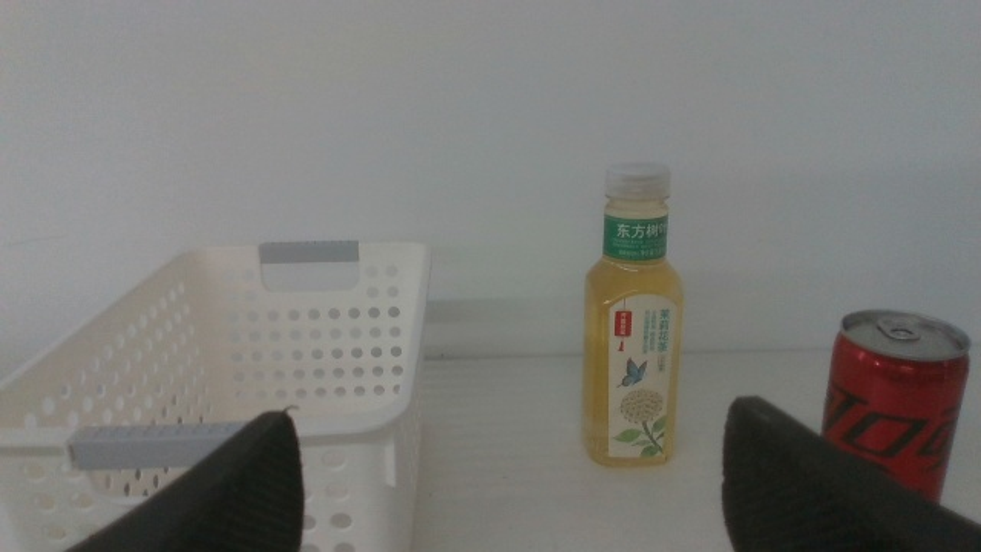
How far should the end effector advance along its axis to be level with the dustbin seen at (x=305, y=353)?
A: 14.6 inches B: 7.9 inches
A: 14.6 inches
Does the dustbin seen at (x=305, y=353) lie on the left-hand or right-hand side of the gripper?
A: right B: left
B: left
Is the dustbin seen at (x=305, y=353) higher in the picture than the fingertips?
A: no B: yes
B: yes
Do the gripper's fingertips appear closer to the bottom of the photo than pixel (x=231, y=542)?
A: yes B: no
B: no
